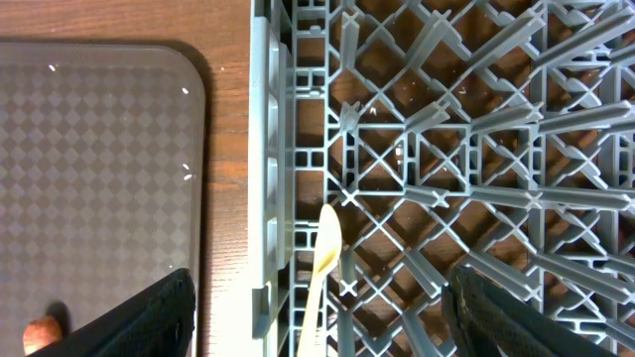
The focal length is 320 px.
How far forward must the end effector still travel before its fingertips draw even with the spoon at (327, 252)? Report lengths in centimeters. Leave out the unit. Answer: 13
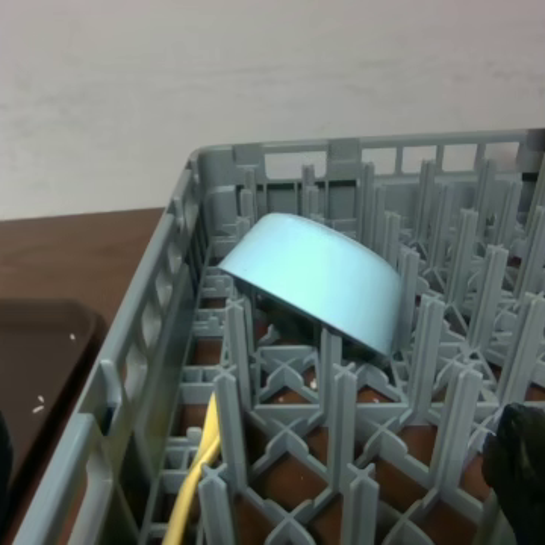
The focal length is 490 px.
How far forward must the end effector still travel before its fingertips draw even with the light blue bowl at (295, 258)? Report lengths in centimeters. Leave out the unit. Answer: 17
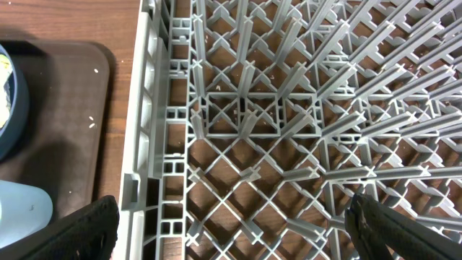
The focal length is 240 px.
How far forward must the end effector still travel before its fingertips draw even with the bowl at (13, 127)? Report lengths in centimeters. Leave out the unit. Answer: 16
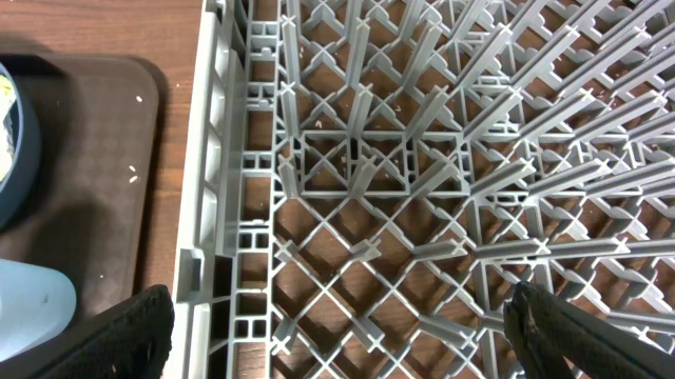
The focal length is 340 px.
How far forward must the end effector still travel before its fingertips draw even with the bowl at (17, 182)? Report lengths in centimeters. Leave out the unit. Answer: 16
